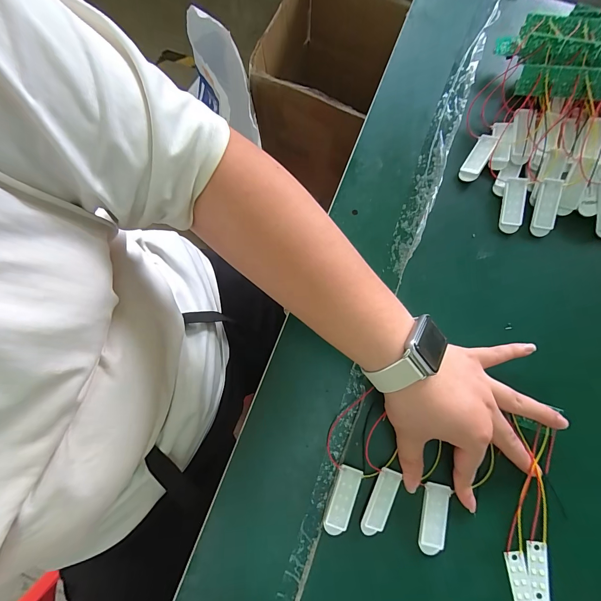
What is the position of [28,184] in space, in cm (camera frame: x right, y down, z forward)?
(-14.8, -6.3, 17.3)

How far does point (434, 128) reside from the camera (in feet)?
1.220

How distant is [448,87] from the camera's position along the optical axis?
0.381 meters

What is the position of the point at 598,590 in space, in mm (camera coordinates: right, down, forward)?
(257, 249, 273)

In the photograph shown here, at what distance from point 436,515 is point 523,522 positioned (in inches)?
3.07

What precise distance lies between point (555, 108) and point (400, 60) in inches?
7.29

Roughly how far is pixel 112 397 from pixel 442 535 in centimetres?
30.7

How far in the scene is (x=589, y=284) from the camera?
1.091 feet

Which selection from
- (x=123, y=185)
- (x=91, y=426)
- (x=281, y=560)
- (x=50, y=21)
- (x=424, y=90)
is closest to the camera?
(x=50, y=21)

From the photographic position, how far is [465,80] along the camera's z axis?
384 mm

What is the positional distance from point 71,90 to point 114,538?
421mm

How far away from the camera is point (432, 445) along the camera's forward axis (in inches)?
11.43

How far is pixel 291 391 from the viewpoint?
1.030 feet

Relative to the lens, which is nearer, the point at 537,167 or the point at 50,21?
the point at 50,21

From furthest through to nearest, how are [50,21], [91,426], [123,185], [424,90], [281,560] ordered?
[424,90], [281,560], [91,426], [123,185], [50,21]

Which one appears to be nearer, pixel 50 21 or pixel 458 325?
pixel 50 21

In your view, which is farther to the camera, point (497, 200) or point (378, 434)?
point (497, 200)

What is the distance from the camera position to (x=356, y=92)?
2.953ft

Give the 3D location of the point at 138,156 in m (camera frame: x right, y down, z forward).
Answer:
(-0.100, -0.089, 0.196)

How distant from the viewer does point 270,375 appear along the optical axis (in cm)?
31.8

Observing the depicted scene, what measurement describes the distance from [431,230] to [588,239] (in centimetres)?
17.0

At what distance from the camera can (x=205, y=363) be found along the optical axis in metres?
0.371

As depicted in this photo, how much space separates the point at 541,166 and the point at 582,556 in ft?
1.216
